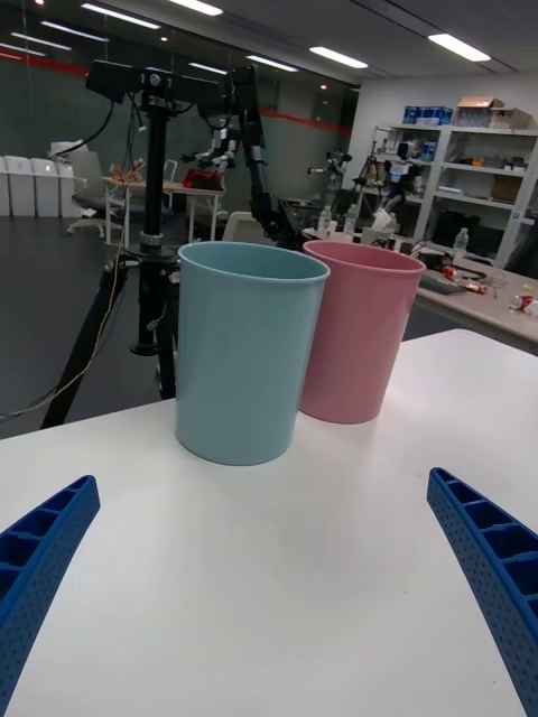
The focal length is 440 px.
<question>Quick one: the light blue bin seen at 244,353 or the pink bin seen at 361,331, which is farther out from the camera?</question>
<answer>pink bin</answer>
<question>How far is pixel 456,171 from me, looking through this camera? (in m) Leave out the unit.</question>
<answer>6.93</answer>
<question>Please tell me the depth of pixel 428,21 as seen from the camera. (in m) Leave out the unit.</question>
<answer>5.14</answer>
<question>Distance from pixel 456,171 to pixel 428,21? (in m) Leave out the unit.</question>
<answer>2.33</answer>
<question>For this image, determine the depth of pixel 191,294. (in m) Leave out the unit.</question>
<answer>0.44</answer>
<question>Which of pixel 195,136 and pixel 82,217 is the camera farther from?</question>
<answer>pixel 195,136</answer>
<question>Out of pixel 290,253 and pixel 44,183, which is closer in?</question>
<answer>pixel 290,253</answer>
